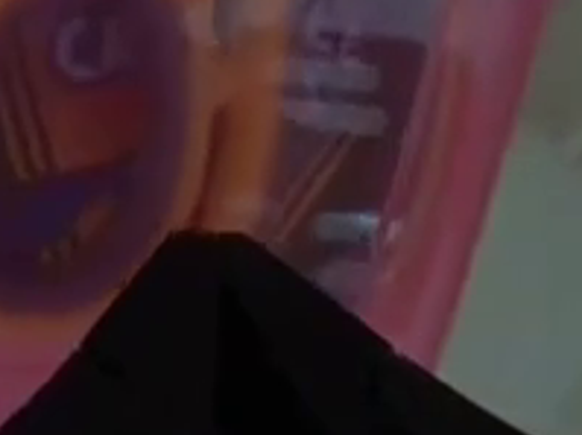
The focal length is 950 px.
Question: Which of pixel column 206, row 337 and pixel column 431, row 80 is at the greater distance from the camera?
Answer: pixel column 431, row 80

